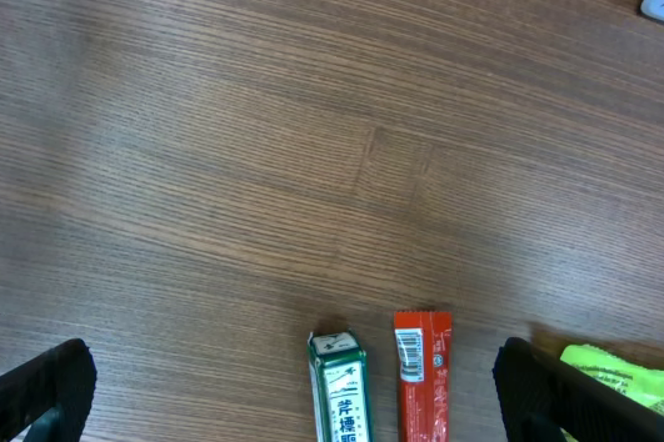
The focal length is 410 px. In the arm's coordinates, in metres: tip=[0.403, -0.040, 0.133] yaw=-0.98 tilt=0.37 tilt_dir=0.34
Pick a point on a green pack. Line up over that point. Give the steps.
Green pack: at (337, 355)
Going straight down, the gripper lands at: (270, 251)
Error right in the image ≈ 0.036 m
Error up in the image ≈ -0.054 m
Image right, in the arm's axes = (cos(yaw), sin(yaw)) = (cos(-0.98), sin(-0.98)) = (0.557, -0.830)
Image up, in the arm's axes = (-sin(yaw), cos(yaw)) = (0.830, 0.557)
Move = error right · image right + error up · image up = 0.036 · (0.557, -0.830) + (-0.054) · (0.830, 0.557) = (-0.025, -0.060) m
Goal = tip + move = (0.403, -0.040) + (-0.025, -0.060) = (0.378, -0.100) m
Length of the move = √((-0.025)² + (-0.060)²) = 0.065 m
Lined up already (within 0.02 m)? 0.065 ≥ 0.02, so no
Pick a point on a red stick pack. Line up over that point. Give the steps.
Red stick pack: at (423, 329)
Going straight down, the gripper lands at: (270, 251)
Error right in the image ≈ 0.094 m
Error up in the image ≈ -0.047 m
Image right, in the arm's axes = (cos(yaw), sin(yaw)) = (cos(-0.98), sin(-0.98)) = (0.557, -0.830)
Image up, in the arm's axes = (-sin(yaw), cos(yaw)) = (0.830, 0.557)
Move = error right · image right + error up · image up = 0.094 · (0.557, -0.830) + (-0.047) · (0.830, 0.557) = (0.013, -0.104) m
Goal = tip + move = (0.403, -0.040) + (0.013, -0.104) = (0.416, -0.144) m
Length of the move = √(0.013² + (-0.104)²) = 0.105 m
Lined up already (within 0.02 m)? 0.105 ≥ 0.02, so no
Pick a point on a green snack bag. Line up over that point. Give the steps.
Green snack bag: at (662, 390)
Going straight down, the gripper lands at: (270, 251)
Error right in the image ≈ 0.255 m
Error up in the image ≈ -0.090 m
Image right, in the arm's axes = (cos(yaw), sin(yaw)) = (cos(-0.98), sin(-0.98)) = (0.557, -0.830)
Image up, in the arm's axes = (-sin(yaw), cos(yaw)) = (0.830, 0.557)
Move = error right · image right + error up · image up = 0.255 · (0.557, -0.830) + (-0.090) · (0.830, 0.557) = (0.067, -0.262) m
Goal = tip + move = (0.403, -0.040) + (0.067, -0.262) = (0.470, -0.302) m
Length of the move = √(0.067² + (-0.262)²) = 0.270 m
Lined up already (within 0.02 m)? 0.270 ≥ 0.02, so no
